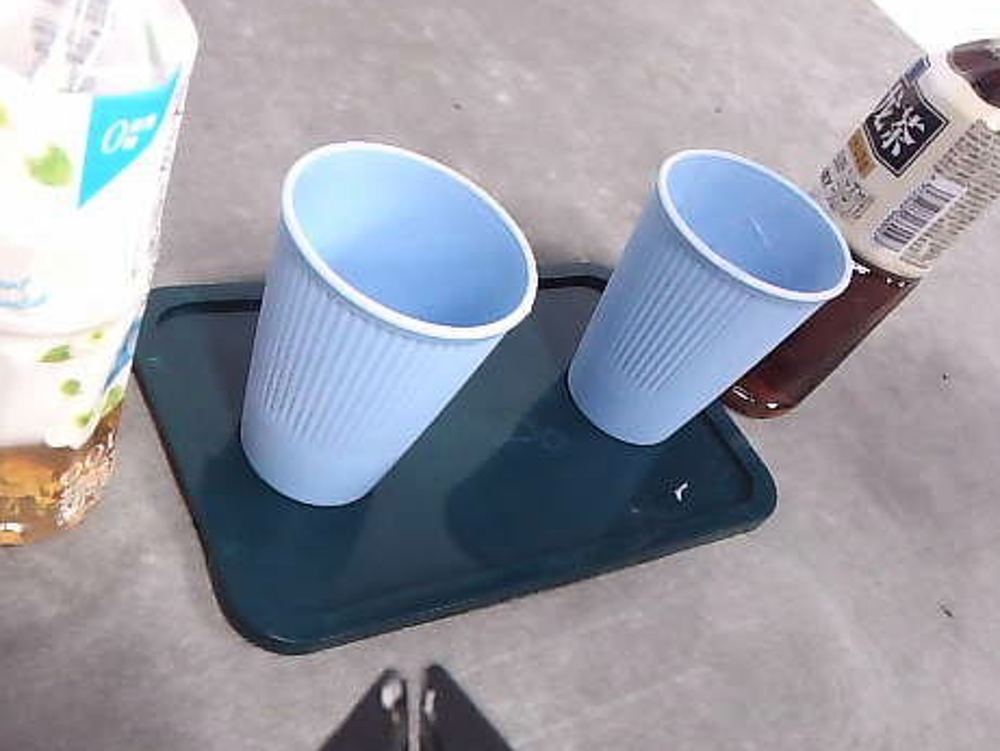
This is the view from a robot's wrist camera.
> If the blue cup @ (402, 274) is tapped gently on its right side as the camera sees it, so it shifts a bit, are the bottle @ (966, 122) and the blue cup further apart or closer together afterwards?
further apart
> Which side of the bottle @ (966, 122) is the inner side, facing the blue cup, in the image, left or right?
left
